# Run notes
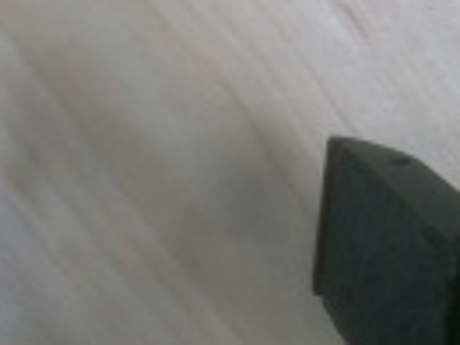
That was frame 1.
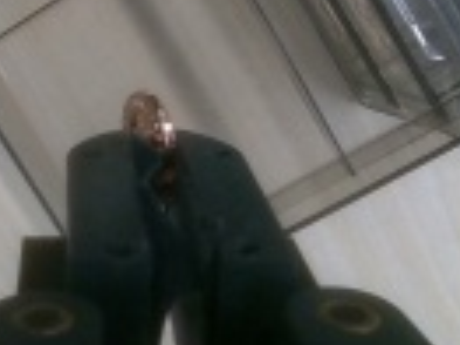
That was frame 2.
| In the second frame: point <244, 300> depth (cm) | 7.9 |
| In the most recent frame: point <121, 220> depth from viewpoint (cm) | 8.7 |
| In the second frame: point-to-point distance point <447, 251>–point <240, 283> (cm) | 22.6 |
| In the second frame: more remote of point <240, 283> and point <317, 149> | point <317, 149> |
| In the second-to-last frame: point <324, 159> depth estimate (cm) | 12.1 |
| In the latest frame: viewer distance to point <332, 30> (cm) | 27.0 |
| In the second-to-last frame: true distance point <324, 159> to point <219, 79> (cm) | 2.0 |
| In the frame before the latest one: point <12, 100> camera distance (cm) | 11.3 |
